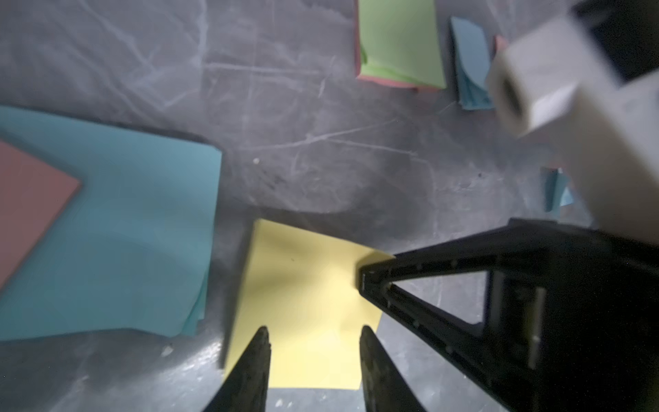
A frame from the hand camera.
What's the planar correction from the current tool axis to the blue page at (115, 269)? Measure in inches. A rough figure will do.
3 inches to the left, 1 inch up.
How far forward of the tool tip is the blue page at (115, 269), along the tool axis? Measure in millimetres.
8 millimetres.
